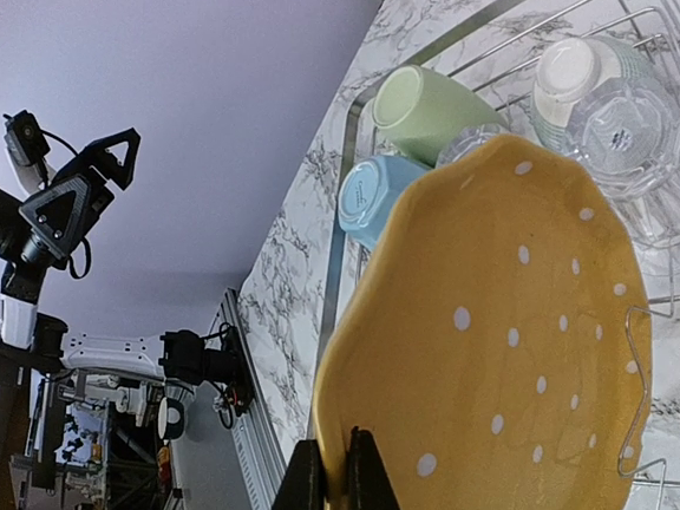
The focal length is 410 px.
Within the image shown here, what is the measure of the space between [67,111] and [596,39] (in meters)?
0.776

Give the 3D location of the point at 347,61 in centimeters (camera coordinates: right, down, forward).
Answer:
(1.8, -38.3, 75.0)

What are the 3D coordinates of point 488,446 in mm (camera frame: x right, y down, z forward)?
(52, 66, 125)

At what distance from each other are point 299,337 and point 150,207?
1.346 feet

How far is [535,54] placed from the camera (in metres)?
0.342

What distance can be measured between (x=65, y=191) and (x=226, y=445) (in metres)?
0.588

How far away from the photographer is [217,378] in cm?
70.4

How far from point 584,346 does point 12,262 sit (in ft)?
1.826

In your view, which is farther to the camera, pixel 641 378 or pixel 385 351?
pixel 641 378

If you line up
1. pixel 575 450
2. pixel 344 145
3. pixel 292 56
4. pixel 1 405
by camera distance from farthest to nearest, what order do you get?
pixel 1 405, pixel 292 56, pixel 344 145, pixel 575 450

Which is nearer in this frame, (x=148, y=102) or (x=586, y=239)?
(x=586, y=239)

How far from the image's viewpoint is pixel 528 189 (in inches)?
5.55

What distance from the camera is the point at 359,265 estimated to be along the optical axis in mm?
506

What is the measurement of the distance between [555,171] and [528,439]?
0.341ft

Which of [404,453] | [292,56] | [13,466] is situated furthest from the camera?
[13,466]

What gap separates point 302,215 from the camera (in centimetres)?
68.1

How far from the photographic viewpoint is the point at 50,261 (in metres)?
0.400

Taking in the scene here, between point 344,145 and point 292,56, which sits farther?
point 292,56

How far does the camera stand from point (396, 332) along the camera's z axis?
0.363ft

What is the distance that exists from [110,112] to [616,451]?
0.811 metres

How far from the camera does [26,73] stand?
52.4 centimetres

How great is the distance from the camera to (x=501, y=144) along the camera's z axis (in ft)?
0.402

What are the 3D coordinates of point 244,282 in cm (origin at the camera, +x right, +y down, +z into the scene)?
(-19.6, 5.8, 82.7)
